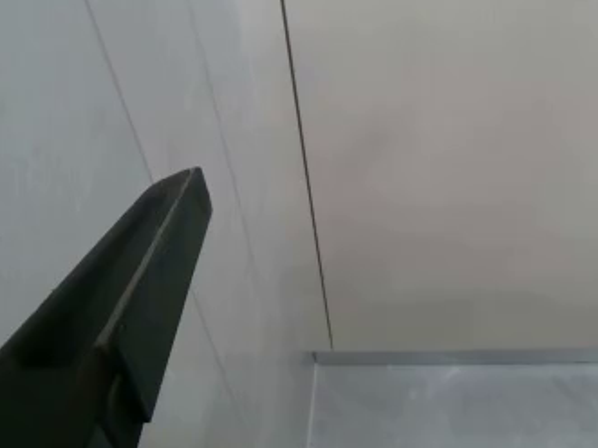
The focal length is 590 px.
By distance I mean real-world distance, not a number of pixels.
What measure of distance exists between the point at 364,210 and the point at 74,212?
1.312 feet

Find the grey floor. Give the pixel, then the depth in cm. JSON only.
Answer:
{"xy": [495, 439], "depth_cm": 75.5}

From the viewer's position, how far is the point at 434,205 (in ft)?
1.990

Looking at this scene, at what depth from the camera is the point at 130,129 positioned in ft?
0.987

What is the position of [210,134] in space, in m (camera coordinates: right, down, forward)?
(-0.058, -0.060, 0.408)

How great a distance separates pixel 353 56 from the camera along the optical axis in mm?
496

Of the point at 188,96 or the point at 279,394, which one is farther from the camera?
the point at 279,394

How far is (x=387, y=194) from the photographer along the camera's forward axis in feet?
1.982

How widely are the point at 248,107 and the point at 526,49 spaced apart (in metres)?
0.239

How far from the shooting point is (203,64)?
397 millimetres

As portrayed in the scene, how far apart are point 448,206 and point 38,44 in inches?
17.94

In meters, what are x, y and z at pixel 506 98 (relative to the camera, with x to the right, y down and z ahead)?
(0.185, -0.112, 0.503)

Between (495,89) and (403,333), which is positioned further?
(403,333)

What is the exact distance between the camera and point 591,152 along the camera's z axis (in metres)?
0.533

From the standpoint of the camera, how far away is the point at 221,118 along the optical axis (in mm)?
434

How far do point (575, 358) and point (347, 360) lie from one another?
1.072 feet

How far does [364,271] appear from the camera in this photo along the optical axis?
69.4cm

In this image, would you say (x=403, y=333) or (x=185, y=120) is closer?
(x=185, y=120)
